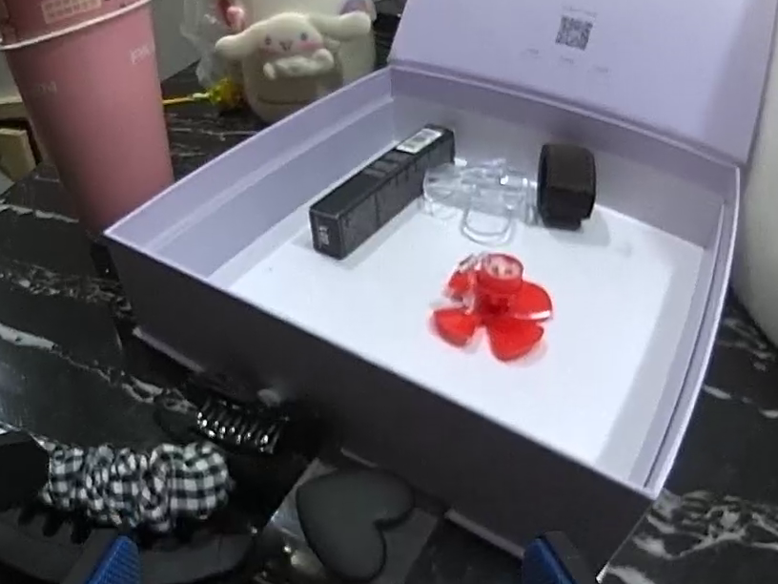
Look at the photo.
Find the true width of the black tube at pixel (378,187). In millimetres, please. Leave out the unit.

31

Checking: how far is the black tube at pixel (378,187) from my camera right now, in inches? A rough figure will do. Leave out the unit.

11

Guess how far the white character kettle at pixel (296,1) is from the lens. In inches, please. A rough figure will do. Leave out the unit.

12

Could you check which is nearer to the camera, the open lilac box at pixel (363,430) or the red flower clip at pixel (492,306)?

open lilac box

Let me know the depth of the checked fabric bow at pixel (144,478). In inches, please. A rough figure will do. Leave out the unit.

7

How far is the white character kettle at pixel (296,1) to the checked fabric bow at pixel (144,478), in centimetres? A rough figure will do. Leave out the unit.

30

